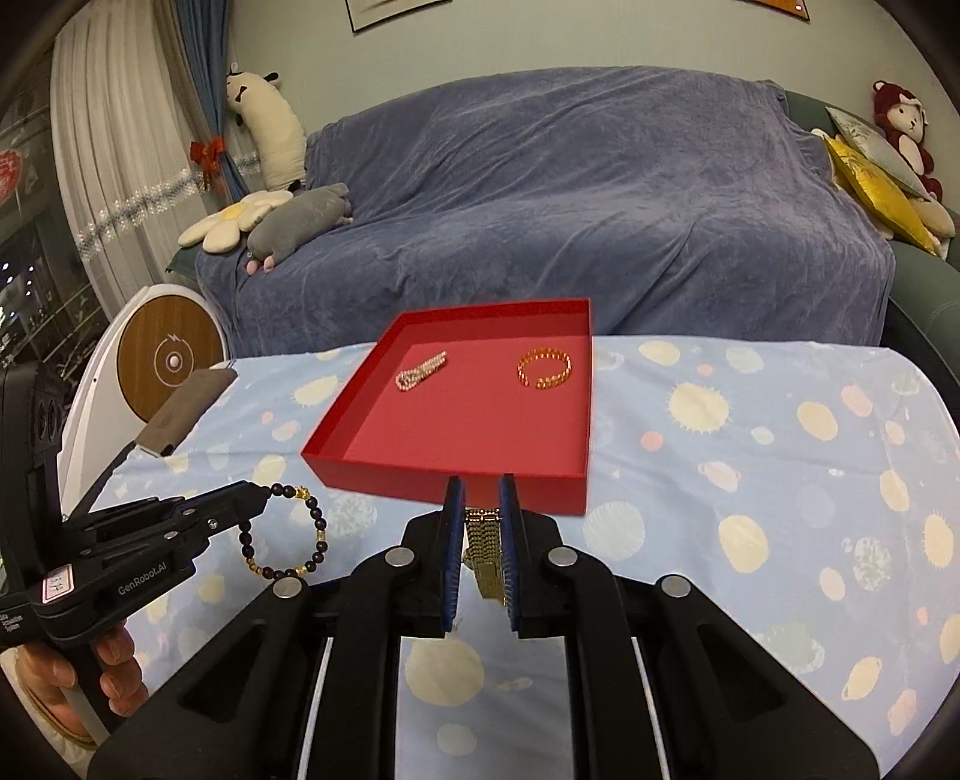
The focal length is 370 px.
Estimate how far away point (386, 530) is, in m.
0.280
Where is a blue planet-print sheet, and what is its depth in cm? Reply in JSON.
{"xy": [698, 453], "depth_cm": 27.1}
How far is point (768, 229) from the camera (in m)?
0.619
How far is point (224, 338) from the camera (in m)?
1.116
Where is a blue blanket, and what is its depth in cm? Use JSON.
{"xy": [665, 196], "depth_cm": 81.8}
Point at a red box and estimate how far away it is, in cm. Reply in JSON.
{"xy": [471, 423], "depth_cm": 35.7}
